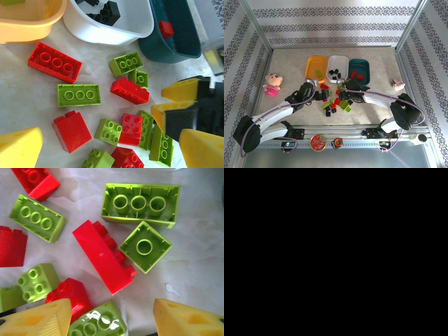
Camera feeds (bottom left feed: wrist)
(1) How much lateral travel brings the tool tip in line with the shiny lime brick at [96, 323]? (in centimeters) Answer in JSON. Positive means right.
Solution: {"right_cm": -1.5}
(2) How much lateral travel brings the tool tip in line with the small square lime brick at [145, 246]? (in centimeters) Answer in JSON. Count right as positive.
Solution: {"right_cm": 2.8}
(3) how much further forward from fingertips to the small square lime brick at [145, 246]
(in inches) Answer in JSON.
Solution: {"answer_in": 1.6}
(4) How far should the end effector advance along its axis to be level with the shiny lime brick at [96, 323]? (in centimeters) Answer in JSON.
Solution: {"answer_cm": 1.9}
